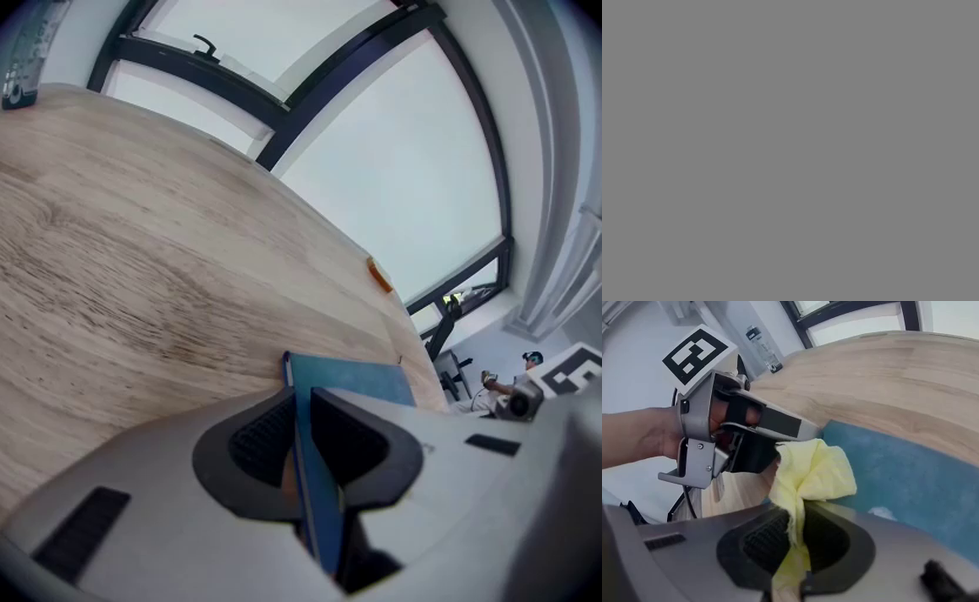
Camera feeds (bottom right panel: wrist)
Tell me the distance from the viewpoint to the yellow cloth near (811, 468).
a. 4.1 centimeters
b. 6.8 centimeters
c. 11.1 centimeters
c
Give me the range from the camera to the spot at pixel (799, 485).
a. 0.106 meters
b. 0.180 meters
a
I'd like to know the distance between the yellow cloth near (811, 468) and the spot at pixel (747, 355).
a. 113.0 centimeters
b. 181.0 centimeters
b
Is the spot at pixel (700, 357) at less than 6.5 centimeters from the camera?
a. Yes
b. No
b
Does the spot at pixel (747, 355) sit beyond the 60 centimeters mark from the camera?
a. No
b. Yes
b
